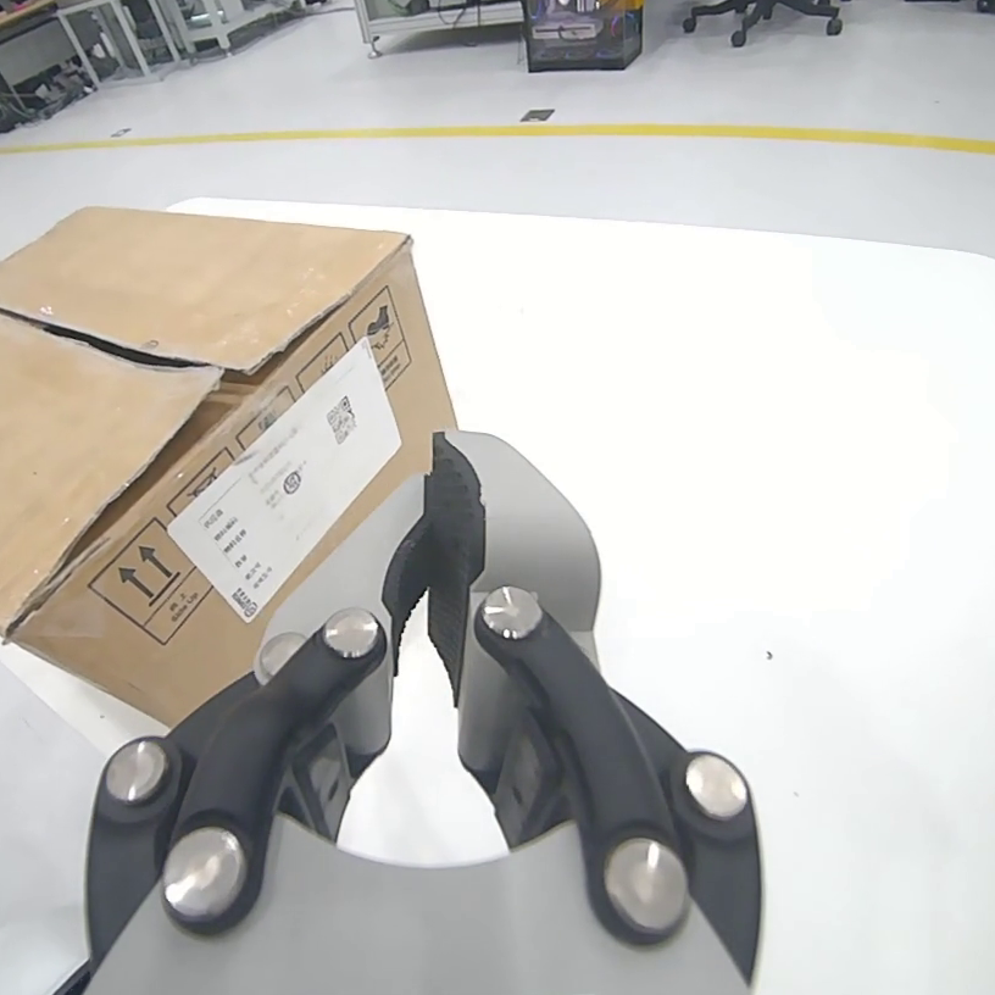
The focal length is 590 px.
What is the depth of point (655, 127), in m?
2.054
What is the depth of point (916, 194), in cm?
150.4
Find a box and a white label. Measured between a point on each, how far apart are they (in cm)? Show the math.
Box: at (29, 435), depth ≈ 25.2 cm
White label: at (279, 499), depth ≈ 27.2 cm
Offset across the image ≈ 10.7 cm
Depth offset = 27.2 - 25.2 = 2.0 cm
Straight-line distance = √(offset across the image² + depth offset²) = √(10.7² + 2.0²) = 10.9 cm
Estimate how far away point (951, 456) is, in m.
0.327
